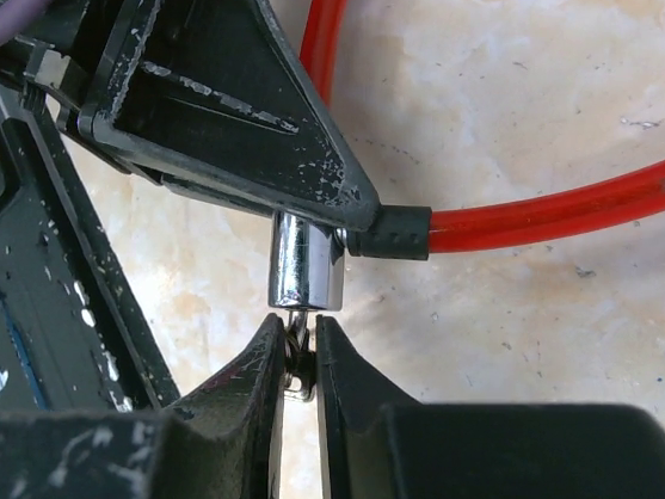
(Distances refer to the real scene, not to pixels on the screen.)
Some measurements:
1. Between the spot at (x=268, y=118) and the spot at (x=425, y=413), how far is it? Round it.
The distance is about 5 inches.
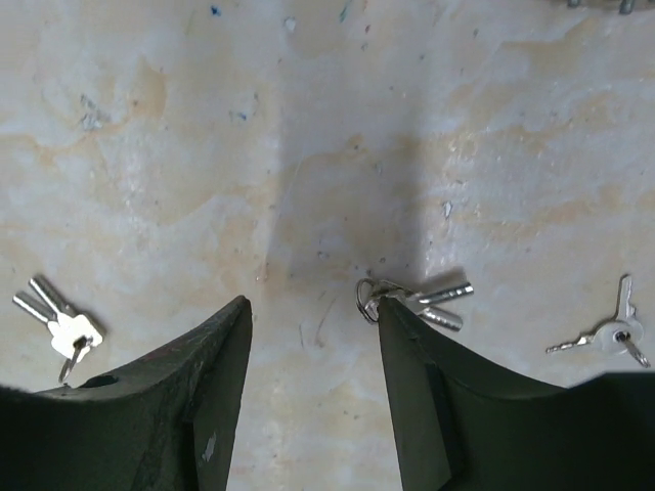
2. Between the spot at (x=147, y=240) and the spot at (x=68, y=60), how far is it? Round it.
The distance is about 3 inches.
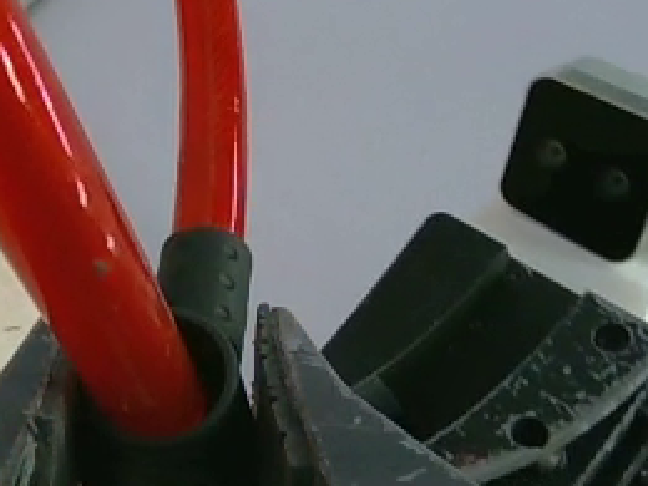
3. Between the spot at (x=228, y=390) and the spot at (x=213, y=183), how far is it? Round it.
The distance is about 2 inches.
